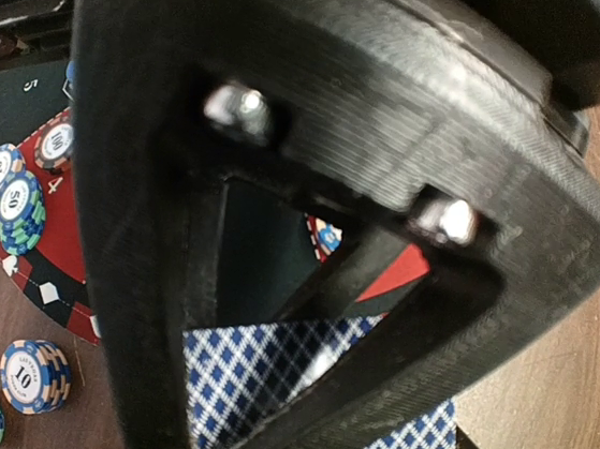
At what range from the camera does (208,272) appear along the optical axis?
0.085 meters

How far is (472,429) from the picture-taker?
147 mm

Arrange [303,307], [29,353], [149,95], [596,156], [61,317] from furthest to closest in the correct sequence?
[596,156], [61,317], [29,353], [303,307], [149,95]

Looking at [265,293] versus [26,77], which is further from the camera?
[26,77]

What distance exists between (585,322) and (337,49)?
0.225 m

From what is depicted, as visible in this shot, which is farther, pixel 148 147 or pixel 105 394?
pixel 105 394

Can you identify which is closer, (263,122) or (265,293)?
(263,122)

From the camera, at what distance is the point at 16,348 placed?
0.481ft

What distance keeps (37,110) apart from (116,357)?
0.887ft

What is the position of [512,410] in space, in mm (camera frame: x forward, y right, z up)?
(149, 111, -97)

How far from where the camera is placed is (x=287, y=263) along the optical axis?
0.575 feet

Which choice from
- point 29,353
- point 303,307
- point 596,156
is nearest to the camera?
point 303,307

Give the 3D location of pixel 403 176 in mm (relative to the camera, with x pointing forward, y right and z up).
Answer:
(31, 9, 4)

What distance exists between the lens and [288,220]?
0.599 ft

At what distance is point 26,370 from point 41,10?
17.5 cm

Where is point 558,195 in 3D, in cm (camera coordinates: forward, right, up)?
(3.0, 2.6, 0.3)

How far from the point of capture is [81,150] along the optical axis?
0.029 meters

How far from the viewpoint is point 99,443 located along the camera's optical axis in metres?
0.147

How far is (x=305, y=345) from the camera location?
61mm

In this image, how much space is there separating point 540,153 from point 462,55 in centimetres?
1.2

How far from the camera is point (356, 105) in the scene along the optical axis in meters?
0.029

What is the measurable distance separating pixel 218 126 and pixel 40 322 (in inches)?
8.24

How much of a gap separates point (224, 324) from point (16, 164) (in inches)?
7.06
